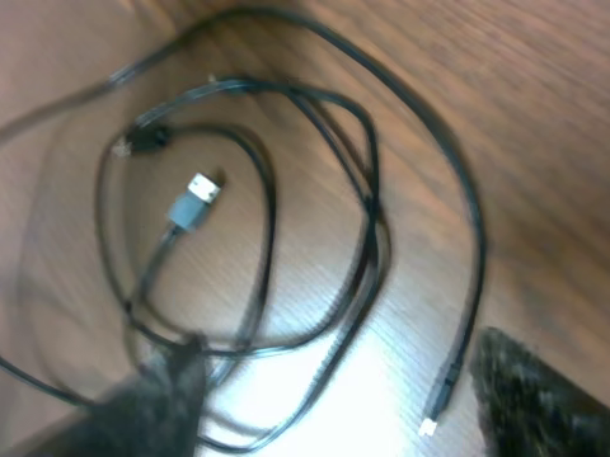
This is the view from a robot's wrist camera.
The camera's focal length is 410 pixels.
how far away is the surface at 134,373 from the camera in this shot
Approximately 10.3 in
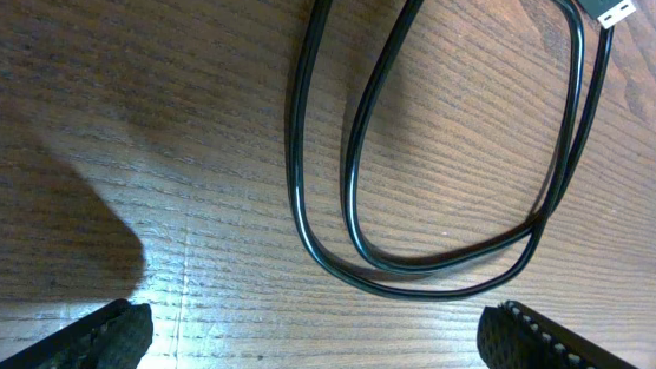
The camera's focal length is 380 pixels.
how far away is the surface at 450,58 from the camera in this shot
Approximately 5.3 in
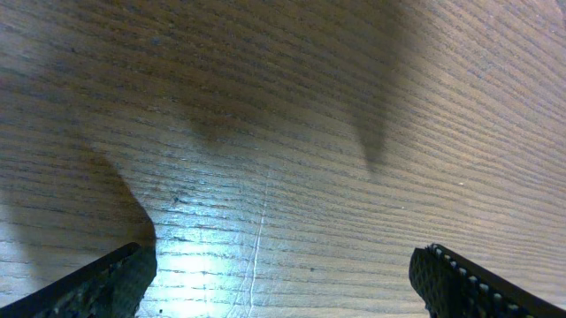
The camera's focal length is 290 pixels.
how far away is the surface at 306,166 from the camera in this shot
Approximately 4.4 in
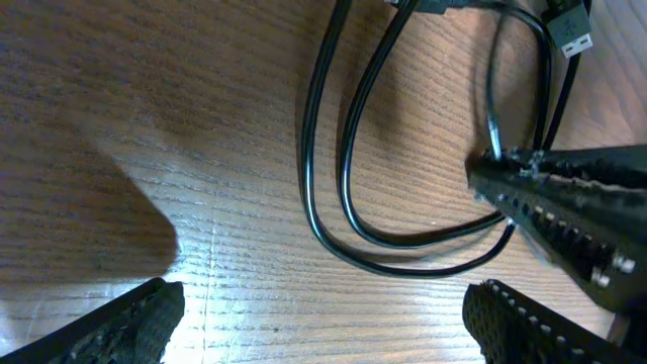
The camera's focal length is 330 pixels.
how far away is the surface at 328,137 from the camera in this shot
Approximately 4.7 in
